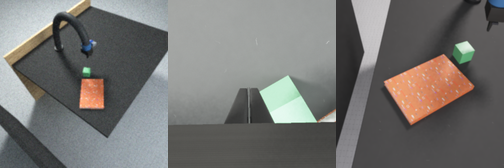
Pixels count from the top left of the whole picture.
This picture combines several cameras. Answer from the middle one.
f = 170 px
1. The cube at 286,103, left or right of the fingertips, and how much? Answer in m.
Right by 0.039m
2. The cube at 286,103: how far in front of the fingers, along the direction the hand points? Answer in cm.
5.2cm
